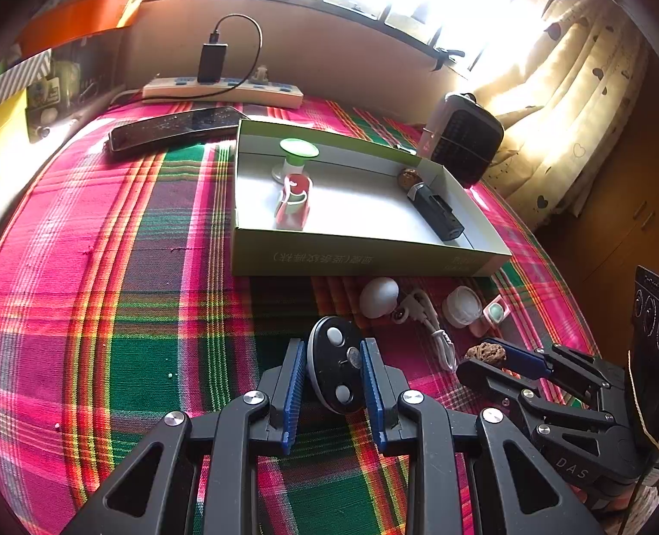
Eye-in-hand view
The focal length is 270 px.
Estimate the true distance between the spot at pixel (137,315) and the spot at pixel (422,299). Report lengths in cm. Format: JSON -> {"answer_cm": 16.8}
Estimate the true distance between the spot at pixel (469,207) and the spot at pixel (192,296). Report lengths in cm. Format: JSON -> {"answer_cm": 27.6}
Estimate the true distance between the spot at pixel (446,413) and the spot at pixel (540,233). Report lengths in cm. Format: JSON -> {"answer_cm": 114.0}
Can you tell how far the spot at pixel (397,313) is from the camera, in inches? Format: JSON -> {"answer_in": 6.2}
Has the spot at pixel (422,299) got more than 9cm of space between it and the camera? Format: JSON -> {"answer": true}
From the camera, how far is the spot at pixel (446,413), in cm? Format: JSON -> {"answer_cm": 6.7}
